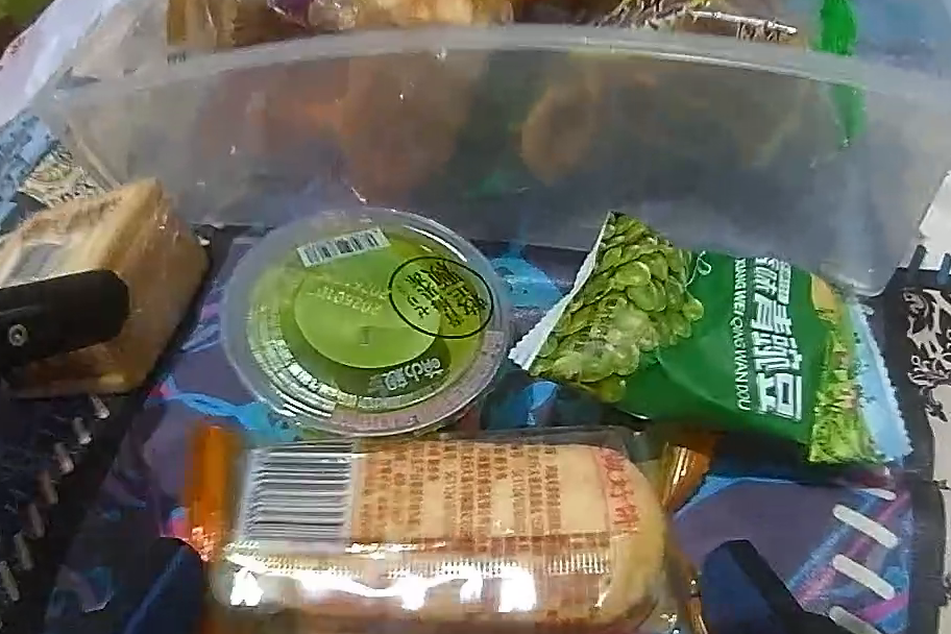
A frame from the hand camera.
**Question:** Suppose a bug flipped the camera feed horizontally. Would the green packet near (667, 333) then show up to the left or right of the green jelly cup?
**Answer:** Left.

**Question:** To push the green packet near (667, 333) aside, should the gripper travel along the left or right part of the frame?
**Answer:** Right.

